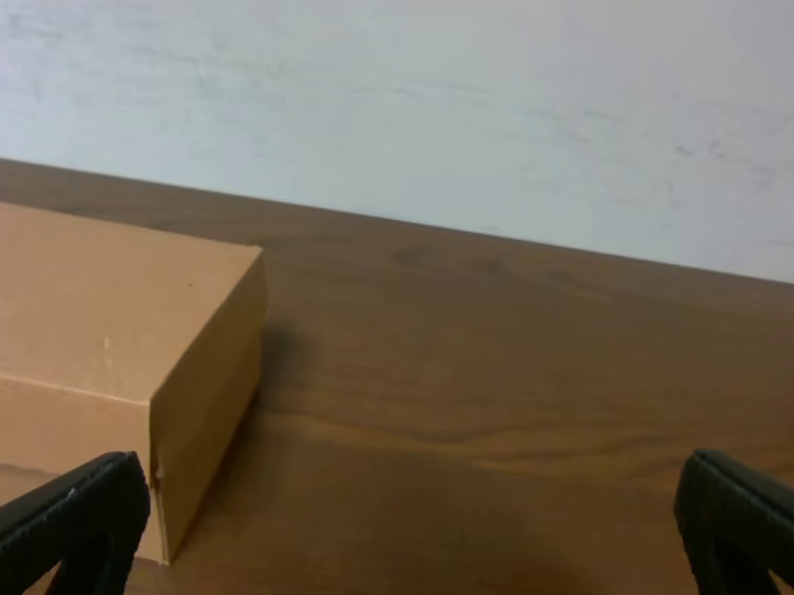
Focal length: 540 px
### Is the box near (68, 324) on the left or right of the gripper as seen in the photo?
left

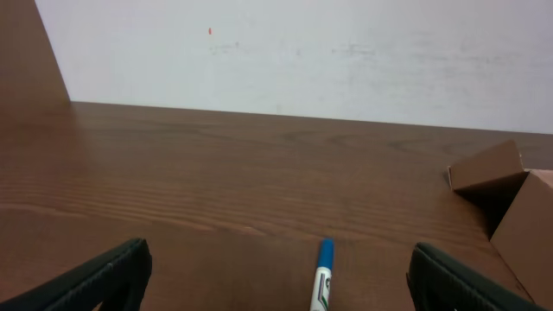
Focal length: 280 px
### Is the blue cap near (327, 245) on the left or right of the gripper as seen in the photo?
right

